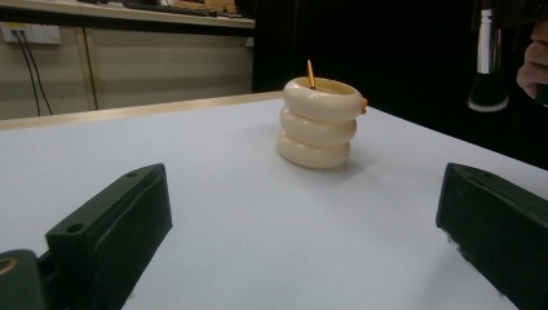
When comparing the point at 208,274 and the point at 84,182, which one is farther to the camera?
the point at 84,182

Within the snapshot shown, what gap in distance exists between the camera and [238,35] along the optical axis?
1335 millimetres

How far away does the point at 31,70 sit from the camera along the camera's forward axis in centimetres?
114.5

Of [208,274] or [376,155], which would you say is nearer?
[208,274]

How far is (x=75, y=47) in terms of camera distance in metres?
1.23

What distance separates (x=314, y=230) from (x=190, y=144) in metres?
0.21

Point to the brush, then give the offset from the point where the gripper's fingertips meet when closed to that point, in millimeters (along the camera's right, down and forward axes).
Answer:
(489, 61), offset (146, -75, 87)

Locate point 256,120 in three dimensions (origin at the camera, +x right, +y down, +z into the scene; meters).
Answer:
(-0.031, -0.060, 0.487)

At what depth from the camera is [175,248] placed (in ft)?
0.72

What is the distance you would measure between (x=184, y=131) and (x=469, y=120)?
0.88 metres

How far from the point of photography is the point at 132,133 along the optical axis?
38.1 cm

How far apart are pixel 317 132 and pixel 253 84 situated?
132.0cm

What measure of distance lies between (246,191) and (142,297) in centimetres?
14.3

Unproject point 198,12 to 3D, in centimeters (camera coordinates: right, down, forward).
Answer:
(-44.8, -84.7, 164.9)

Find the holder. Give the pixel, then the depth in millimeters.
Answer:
(318, 122), 333 millimeters

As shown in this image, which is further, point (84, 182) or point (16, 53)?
point (16, 53)

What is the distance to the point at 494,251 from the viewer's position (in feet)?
0.22

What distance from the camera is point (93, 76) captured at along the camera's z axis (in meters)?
1.33

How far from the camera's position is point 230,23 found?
1.31 m
